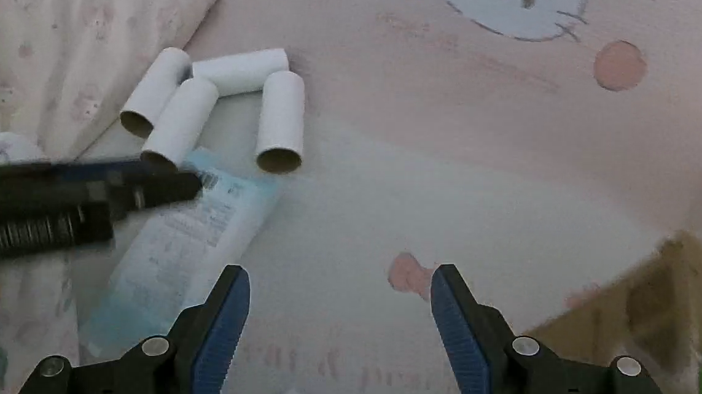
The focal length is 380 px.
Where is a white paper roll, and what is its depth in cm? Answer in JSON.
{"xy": [282, 108], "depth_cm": 34.9}
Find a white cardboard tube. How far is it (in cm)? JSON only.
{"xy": [143, 108], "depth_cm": 32.9}
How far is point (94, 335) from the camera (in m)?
0.23
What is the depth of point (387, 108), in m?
0.43
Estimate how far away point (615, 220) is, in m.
0.39
